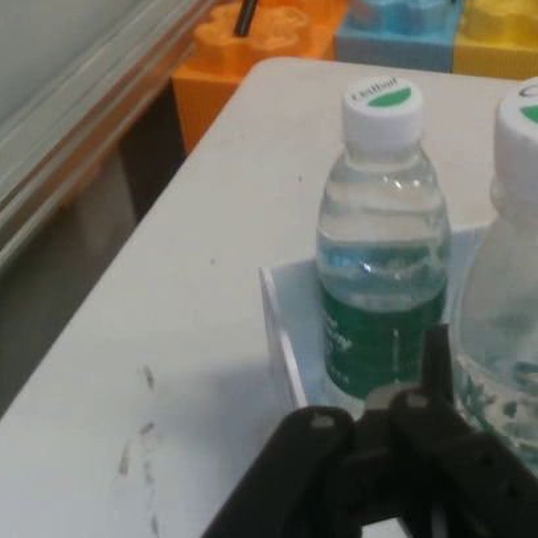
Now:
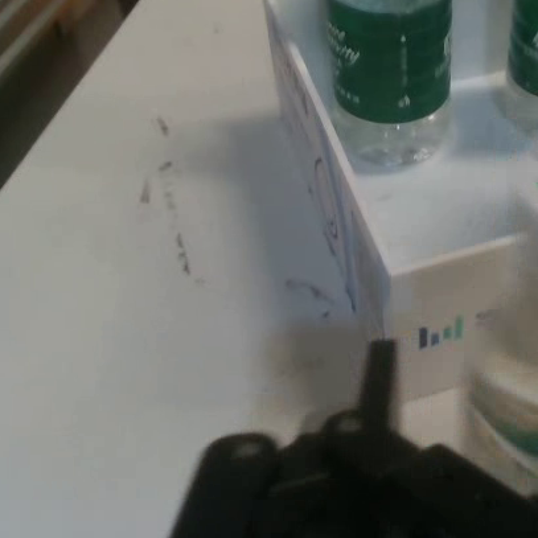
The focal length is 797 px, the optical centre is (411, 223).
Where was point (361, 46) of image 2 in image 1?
[353, 336]
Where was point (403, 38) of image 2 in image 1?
[396, 333]
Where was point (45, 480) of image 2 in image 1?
out of view
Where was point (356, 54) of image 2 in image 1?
[347, 342]
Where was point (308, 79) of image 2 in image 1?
[297, 380]
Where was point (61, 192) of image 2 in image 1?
[38, 458]
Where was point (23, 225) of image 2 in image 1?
out of view
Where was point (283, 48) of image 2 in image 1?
[275, 333]
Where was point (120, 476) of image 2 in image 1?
out of view
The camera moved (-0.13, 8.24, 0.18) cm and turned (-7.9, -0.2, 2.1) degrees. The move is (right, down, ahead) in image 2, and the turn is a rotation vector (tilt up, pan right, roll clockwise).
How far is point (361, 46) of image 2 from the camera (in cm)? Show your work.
Match in image 1: (353, 336)
Lens distortion: small
Corrected for the turn = (353, 336) rotated by (7.9, 0.2, -2.1) degrees = (359, 227)
Disparity in y = 227 - 46 = 181 px
Pixels from centre = 227 - 223 = 4 px
Depth = (focal length · move down - pixels from centre · move ahead) / disparity = (797 · 8.24 - 4 · 0.18) / 181 = (6567.28 - 0.72) / 181 = 6566.56 / 181 = 36.3 cm
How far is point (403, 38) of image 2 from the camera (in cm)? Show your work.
Match in image 1: (396, 333)
Lens distortion: small
Corrected for the turn = (396, 333) rotated by (7.9, 0.2, -2.1) degrees = (401, 223)
Disparity in y = 223 - 38 = 185 px
Pixels from centre = 223 - 223 = 0 px
Depth = (focal length · move down - pixels from centre · move ahead) / disparity = (797 · 8.24 - 0 · 0.18) / 185 = (6567.28 - 0) / 185 = 6567.28 / 185 = 35.5 cm
